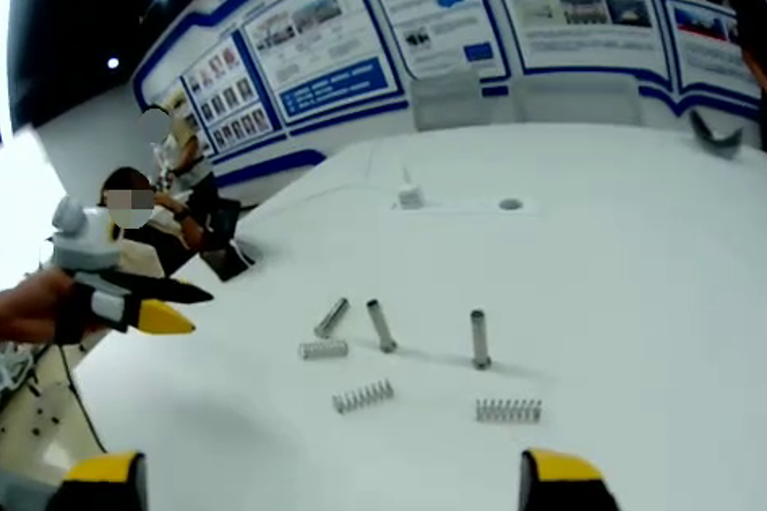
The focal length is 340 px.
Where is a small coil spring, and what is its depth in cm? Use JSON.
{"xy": [381, 390], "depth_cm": 28.2}
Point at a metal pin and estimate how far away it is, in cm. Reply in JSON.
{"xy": [373, 307], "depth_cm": 29.5}
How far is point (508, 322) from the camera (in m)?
0.294
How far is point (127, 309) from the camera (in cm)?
24.1
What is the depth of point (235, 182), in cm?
361.0
